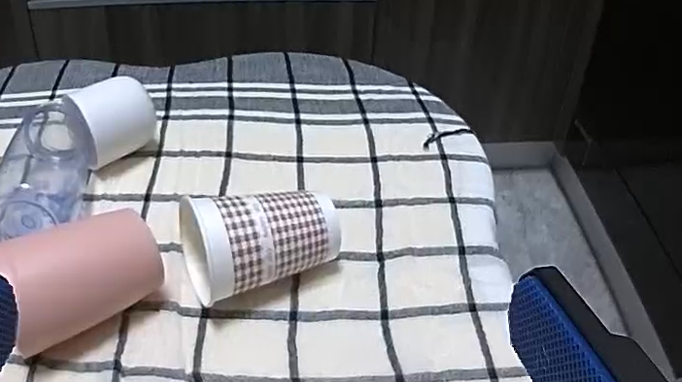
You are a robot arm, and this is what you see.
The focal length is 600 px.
Input: Suppose the image were accidentally flipped left-to-right. On which side of centre would the pink cup at pixel (x=78, y=274) then be, right or left? Format: JSON
Output: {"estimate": "right"}
Input: Sliding the plaid paper cup at pixel (x=240, y=243) straight sideways in the image until it meets the white cup at pixel (x=116, y=112), which direction would it travel: left or right? Format: JSON
Output: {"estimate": "left"}
Input: If pixels are streamed from the bottom row upward, does the plaid paper cup at pixel (x=240, y=243) arrive before the white cup at pixel (x=116, y=112)? Format: JSON
Output: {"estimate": "yes"}
Input: Suppose the white cup at pixel (x=116, y=112) leans over sideways onto the plaid paper cup at pixel (x=240, y=243). Which side of the white cup at pixel (x=116, y=112) should be propped, right or left, camera's view? Format: JSON
Output: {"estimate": "right"}
